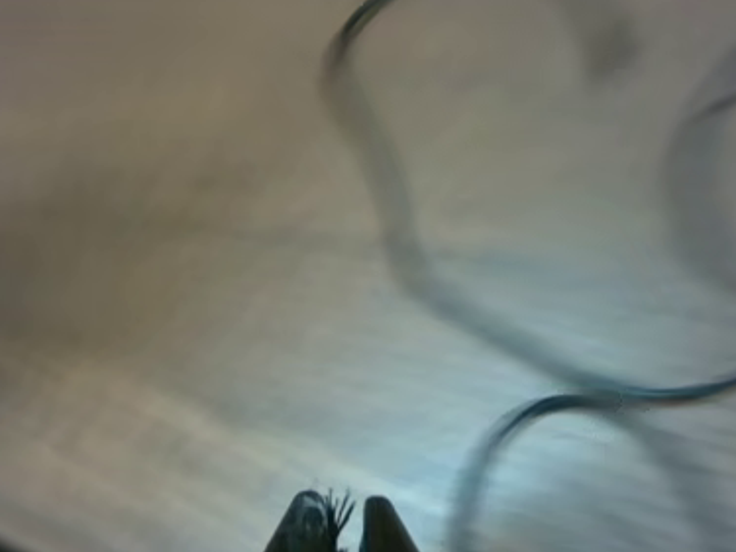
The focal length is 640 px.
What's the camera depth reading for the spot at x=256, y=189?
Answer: about 35.2 centimeters
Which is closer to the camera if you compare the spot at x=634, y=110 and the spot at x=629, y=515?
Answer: the spot at x=629, y=515
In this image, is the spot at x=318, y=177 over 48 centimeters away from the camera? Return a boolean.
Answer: false
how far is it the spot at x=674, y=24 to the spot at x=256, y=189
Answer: about 24.2 centimeters
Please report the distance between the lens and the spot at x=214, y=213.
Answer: about 35.1 centimeters
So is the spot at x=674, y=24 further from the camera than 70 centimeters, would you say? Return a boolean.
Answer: false
